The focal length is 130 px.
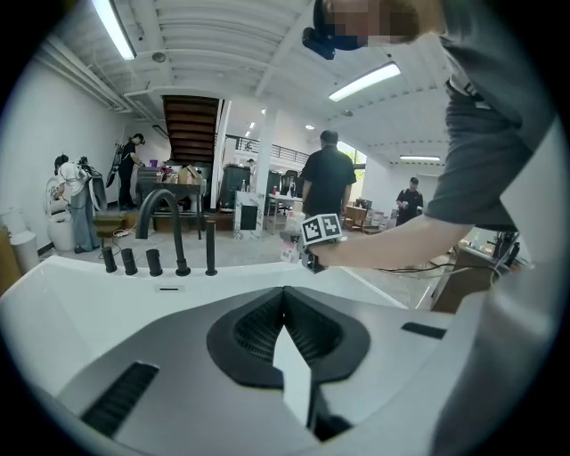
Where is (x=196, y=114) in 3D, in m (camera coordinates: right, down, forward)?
(-1.997, -2.528, 2.190)

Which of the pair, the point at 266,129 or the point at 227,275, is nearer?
the point at 227,275

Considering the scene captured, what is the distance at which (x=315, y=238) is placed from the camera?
0.322 meters

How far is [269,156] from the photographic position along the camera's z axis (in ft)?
8.255

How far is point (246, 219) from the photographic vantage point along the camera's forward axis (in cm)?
222.4

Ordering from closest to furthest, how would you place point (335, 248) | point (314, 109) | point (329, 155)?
point (335, 248), point (329, 155), point (314, 109)

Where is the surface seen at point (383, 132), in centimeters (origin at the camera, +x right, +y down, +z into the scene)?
(257.2, -243.3, 259.8)

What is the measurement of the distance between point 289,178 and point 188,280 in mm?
3197

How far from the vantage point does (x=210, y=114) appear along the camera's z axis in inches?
89.98

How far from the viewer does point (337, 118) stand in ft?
8.334

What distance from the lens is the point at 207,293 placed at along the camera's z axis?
387mm

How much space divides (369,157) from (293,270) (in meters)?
5.231

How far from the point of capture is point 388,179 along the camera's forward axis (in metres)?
4.609

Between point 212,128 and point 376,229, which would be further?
point 376,229

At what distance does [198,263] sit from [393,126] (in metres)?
4.594

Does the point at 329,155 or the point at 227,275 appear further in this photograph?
the point at 329,155

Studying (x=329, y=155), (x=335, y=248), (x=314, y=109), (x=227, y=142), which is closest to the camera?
(x=335, y=248)

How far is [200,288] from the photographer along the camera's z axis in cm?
38.6

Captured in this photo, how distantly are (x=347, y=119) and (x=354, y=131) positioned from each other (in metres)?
0.843

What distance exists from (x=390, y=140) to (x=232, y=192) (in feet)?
14.506

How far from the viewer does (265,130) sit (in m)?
2.335

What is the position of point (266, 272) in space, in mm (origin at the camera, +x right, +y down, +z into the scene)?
(-69, 185, 502)

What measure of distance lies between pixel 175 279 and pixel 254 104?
3.176 m
